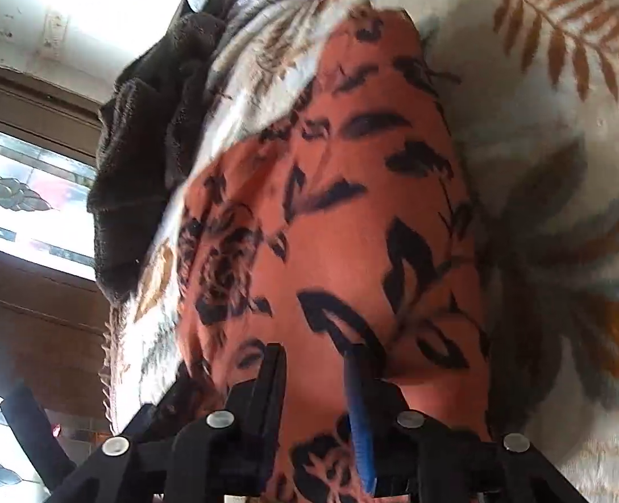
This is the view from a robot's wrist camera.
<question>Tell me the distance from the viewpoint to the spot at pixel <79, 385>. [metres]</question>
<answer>0.80 metres.</answer>
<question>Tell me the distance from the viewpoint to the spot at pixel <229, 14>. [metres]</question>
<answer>0.53 metres.</answer>
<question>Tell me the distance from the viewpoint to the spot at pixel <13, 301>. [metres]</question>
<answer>0.73 metres.</answer>
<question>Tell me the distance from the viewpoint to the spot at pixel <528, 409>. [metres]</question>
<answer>0.11 metres.</answer>
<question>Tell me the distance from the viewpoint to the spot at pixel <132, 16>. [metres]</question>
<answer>0.75 metres.</answer>
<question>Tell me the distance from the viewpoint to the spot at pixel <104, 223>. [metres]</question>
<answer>0.51 metres.</answer>
